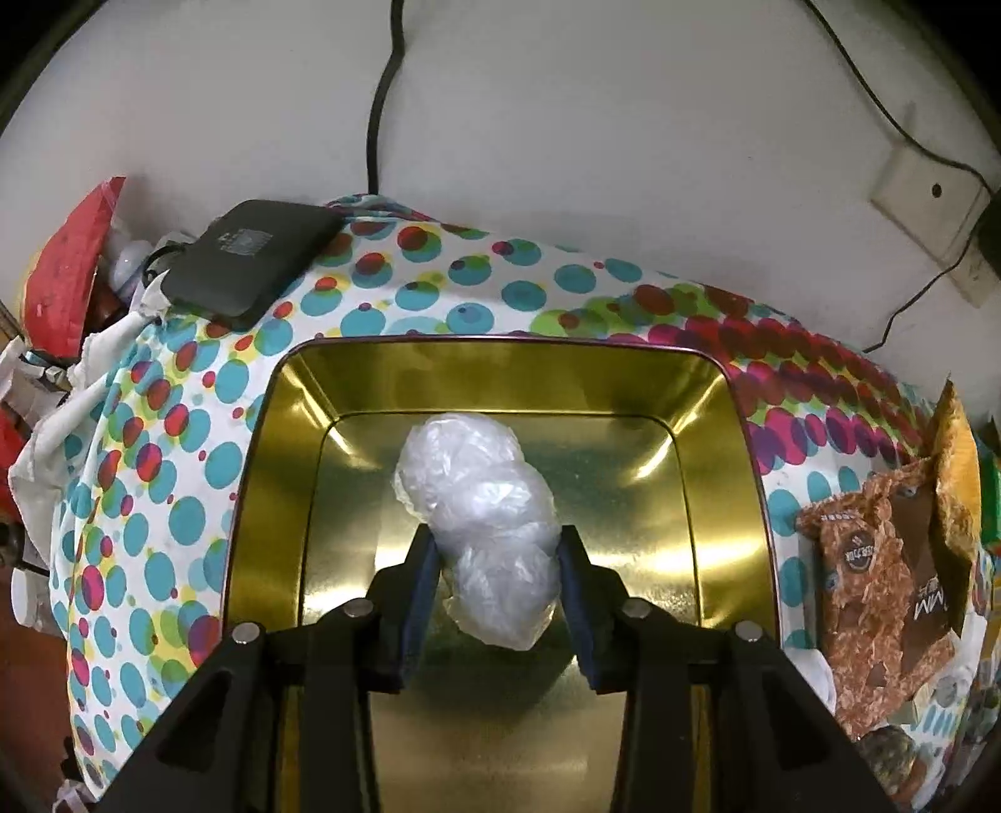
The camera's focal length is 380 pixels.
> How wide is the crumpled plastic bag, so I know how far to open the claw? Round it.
~4 centimetres.
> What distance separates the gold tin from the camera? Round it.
~11 centimetres.
